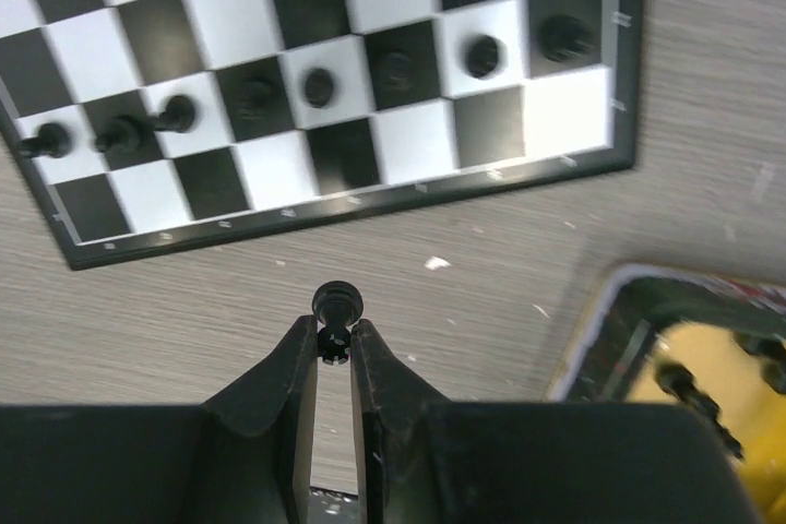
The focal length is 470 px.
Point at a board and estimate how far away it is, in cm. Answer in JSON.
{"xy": [358, 108], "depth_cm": 19.9}
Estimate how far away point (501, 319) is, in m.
0.26
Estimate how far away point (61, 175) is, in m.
0.22
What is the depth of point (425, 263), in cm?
24.9
